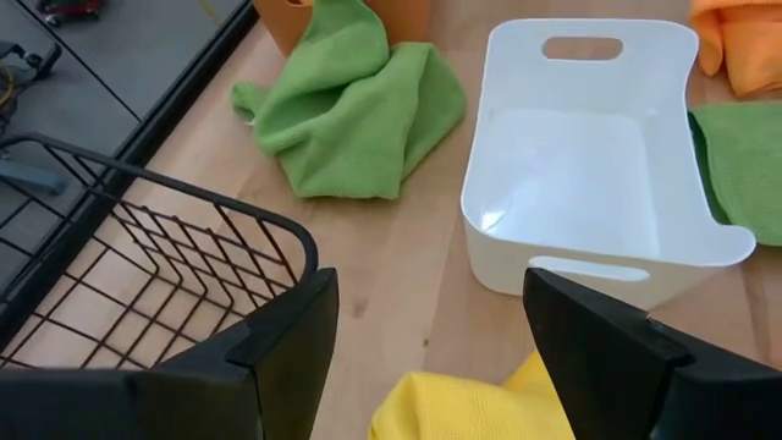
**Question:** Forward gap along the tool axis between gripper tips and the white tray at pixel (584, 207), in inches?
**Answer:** Roughly 7.3 in.

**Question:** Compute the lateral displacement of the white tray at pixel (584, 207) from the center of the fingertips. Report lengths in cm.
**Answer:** 13.2 cm right.

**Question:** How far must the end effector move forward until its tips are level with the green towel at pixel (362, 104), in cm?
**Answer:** Roughly 22.1 cm.

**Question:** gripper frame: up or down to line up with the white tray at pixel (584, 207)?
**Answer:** Down.

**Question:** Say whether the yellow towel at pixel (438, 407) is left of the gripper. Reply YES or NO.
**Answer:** NO.

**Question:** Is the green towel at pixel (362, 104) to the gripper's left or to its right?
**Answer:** Left.

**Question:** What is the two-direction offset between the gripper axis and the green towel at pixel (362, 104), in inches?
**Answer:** 1.4 in left, 1.5 in up.

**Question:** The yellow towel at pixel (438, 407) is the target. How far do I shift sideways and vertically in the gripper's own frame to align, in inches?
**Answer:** 0.5 in right, 4.2 in down.

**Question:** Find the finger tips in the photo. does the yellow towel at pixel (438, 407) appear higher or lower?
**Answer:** Lower.

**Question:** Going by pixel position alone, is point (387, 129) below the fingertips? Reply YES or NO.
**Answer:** NO.

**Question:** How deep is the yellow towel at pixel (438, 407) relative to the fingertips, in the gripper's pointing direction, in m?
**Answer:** Roughly 0.067 m.

